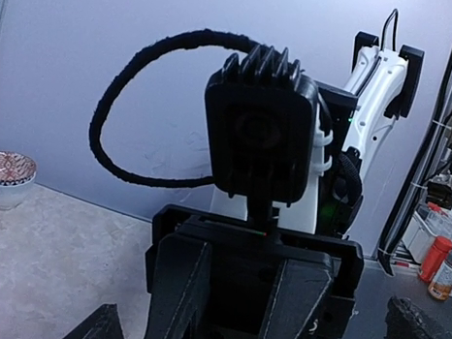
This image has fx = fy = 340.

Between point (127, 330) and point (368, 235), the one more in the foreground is point (127, 330).
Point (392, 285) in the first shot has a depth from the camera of 65cm.
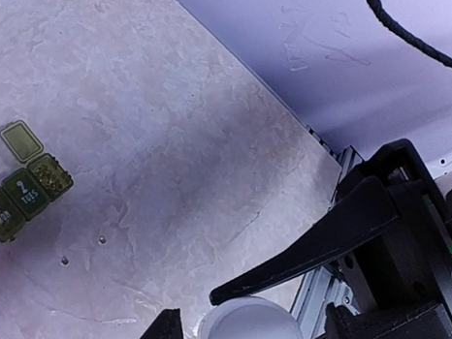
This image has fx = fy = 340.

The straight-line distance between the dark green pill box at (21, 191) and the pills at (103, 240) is 9cm.
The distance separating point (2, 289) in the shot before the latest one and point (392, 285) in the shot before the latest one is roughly 71cm.
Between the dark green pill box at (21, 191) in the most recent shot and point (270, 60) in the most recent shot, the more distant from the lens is point (270, 60) in the most recent shot.
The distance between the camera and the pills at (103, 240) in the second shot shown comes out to 30cm.
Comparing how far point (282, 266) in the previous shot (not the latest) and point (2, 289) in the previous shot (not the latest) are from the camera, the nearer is point (282, 266) in the previous shot (not the latest).
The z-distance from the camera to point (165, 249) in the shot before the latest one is 13cm.
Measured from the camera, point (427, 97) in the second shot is 55cm away.
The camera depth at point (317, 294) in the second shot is 41cm.
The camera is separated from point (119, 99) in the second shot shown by 39cm.
